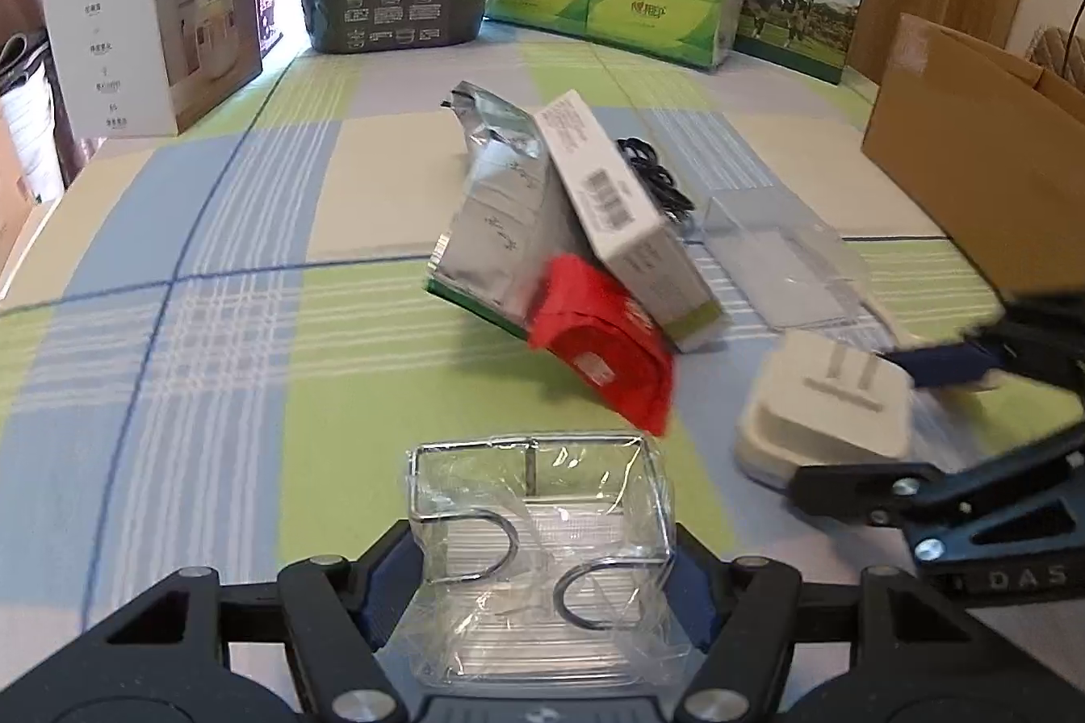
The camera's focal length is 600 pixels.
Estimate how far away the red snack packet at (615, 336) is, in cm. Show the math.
True size: about 3.3 cm
Edges: (583, 378), (639, 306)
Size in the image = sqrt((639 - 583)^2 + (378 - 306)^2) = 91 px
Distance from the camera = focal length * true size / size in the image = 600 * 3.3 / 91 = 21.8 cm
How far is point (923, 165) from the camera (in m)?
0.36
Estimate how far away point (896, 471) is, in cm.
15.6
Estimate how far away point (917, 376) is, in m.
0.21
